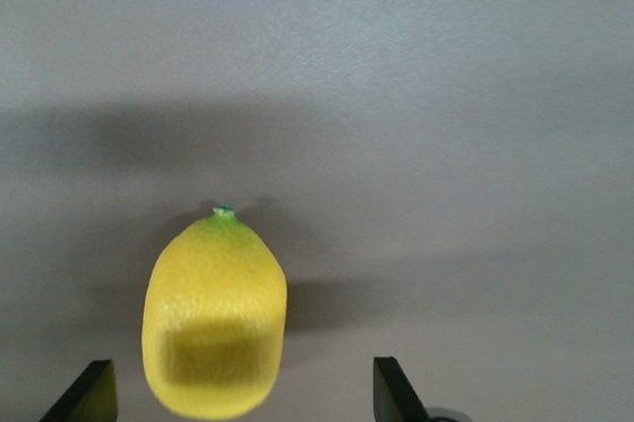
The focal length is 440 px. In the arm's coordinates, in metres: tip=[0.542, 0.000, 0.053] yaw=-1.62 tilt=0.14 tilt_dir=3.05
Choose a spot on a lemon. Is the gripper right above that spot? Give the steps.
Lemon: at (213, 318)
Where the gripper would land: (245, 364)
Gap right in the picture ~ -0.010 m
Gap up in the picture ~ 0.022 m
Picture right, in the arm's axes = (cos(yaw), sin(yaw)) = (cos(-1.62), sin(-1.62)) = (-0.049, -0.999)
Picture up, in the arm's axes = (-sin(yaw), cos(yaw)) = (0.999, -0.049)
Move = gap right * picture right + gap up * picture up = -0.010 * (-0.049, -0.999) + 0.022 * (0.999, -0.049) = (0.022, 0.009) m
Target = tip + move = (0.542, 0.000) + (0.022, 0.009) = (0.564, 0.009) m
Distance to move = sqrt(0.022**2 + 0.009**2) = 0.024 m
Lined up (within 0.02 m)? 0.024 >= 0.02, so no
